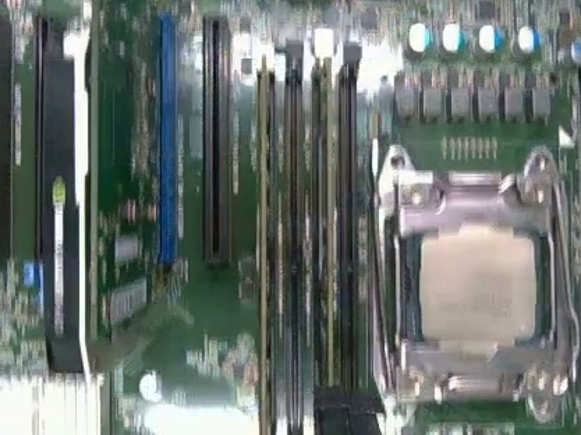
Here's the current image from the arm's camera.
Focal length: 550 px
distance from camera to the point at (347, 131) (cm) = 20.6
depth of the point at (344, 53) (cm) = 19.1
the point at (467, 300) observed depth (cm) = 20.1
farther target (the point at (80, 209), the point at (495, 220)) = point at (495, 220)
